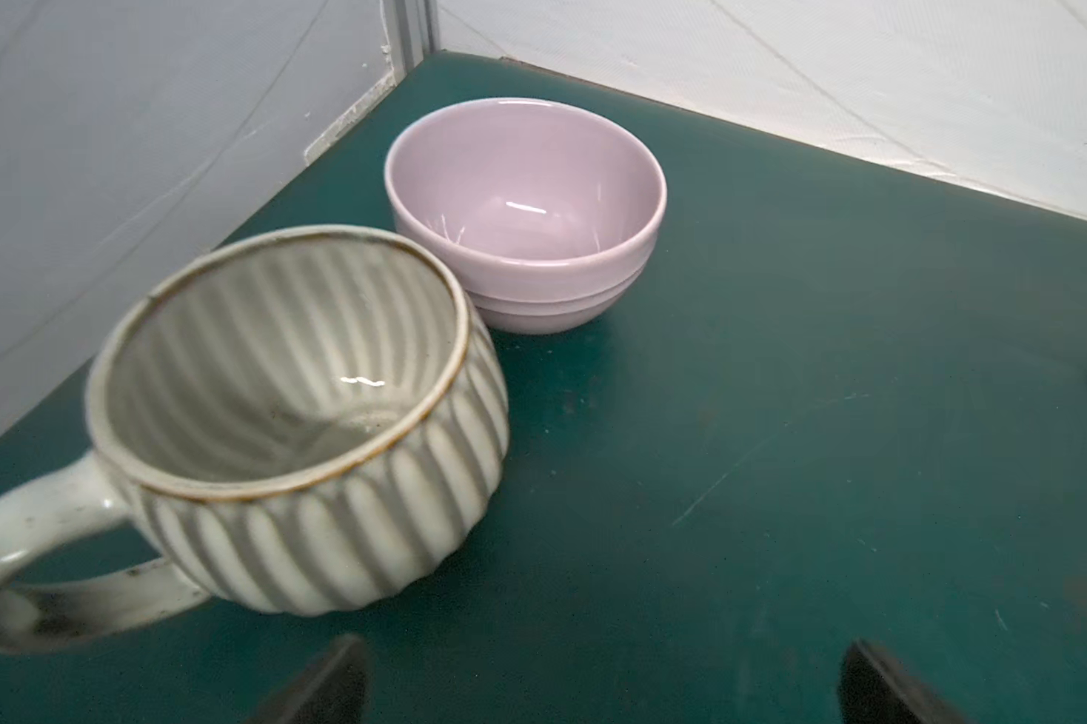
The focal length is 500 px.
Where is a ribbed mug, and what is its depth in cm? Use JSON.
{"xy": [303, 428], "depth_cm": 17.4}
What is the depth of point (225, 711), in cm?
13.8
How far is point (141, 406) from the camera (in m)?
0.12
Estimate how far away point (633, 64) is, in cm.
39.4
